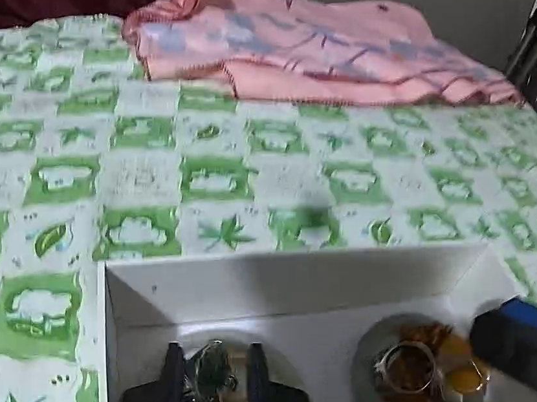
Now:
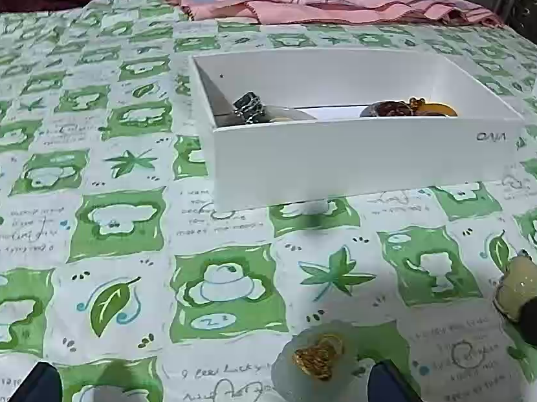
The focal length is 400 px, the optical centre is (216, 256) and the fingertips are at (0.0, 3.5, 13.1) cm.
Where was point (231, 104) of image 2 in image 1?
[171, 318]
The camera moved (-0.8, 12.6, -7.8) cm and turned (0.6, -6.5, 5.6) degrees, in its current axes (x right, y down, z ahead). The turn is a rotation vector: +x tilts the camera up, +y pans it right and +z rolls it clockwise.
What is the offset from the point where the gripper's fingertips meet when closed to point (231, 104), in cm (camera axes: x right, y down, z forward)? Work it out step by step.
Match in image 1: (171, 318)
Lens distortion: small
Corrected for the turn = (171, 318) rotated by (-0.6, 6.5, -5.6) degrees = (223, 324)
Shift in y = 324 − 104 = 220 px
Pixels from centre = 324 − 256 = 68 px
Depth = (focal length × move down − pixels from centre × move ahead) / shift = (400 × 12.6 − 68 × (-7.8)) / 220 = (5040 − (-530.4)) / 220 = 5570.4 / 220 = 25.3 cm
Right of the camera ≈ 1.0 cm
Down from the camera ≈ -10.1 cm
Offset = (right, down, depth) − fingertips = (1.0, -10.1, 25.3) − (0.0, 3.5, 13.1) = (1.0, -13.6, 12.2) cm
Would the fingertips close on that exact spot? no
